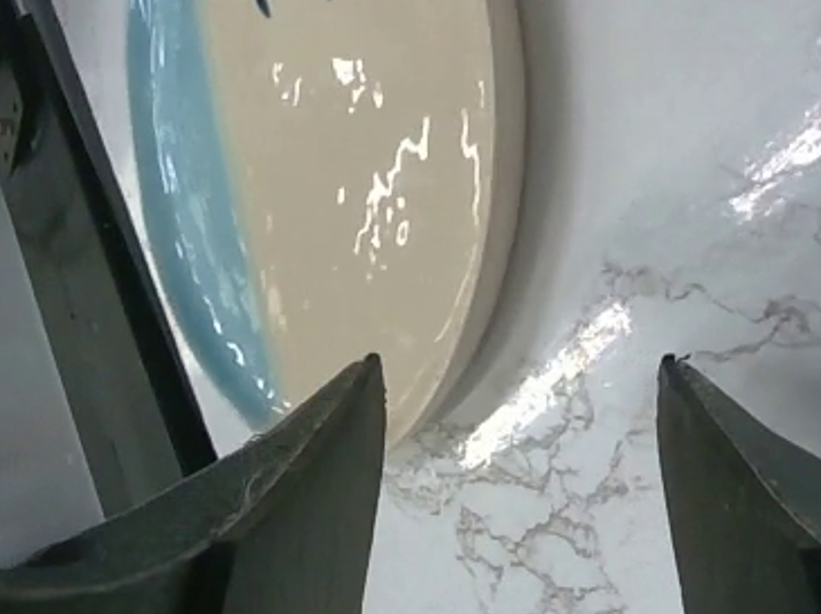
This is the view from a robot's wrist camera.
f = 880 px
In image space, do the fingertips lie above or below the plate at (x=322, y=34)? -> Below.
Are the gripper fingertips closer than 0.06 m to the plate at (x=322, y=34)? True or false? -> False.
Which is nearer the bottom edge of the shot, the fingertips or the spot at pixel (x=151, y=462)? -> The spot at pixel (x=151, y=462).
